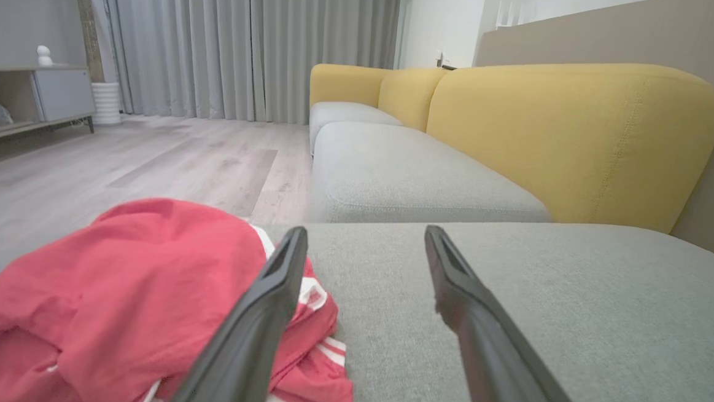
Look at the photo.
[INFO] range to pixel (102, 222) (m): 0.2
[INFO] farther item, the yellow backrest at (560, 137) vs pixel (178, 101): pixel (178, 101)
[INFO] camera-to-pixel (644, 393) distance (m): 0.2
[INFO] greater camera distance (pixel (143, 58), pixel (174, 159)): pixel (143, 58)
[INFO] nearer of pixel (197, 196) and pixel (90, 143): pixel (197, 196)
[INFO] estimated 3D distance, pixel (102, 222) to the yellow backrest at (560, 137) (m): 0.9
